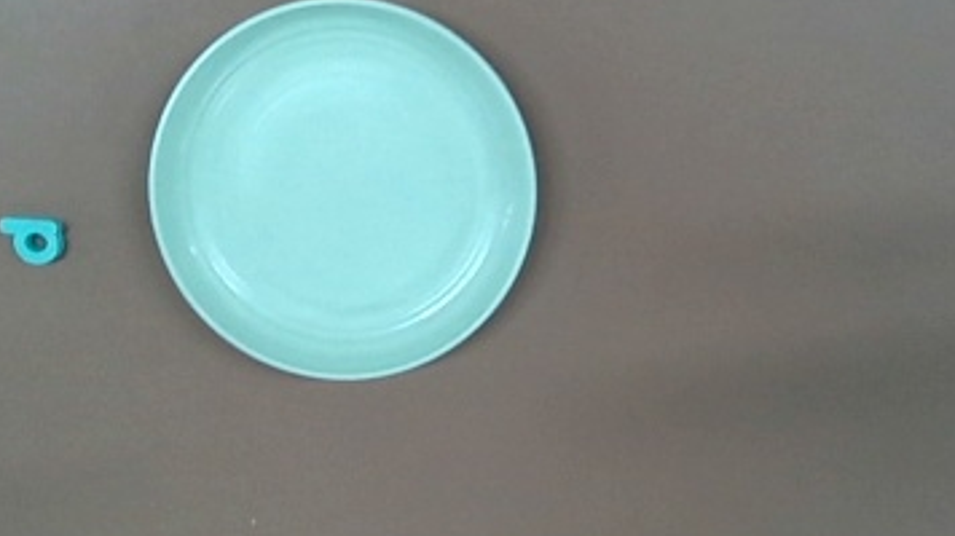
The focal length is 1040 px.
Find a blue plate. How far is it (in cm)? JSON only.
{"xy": [339, 183], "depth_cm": 55.6}
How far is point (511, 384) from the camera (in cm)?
58.7
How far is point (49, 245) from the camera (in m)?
0.56
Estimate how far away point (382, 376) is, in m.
0.58
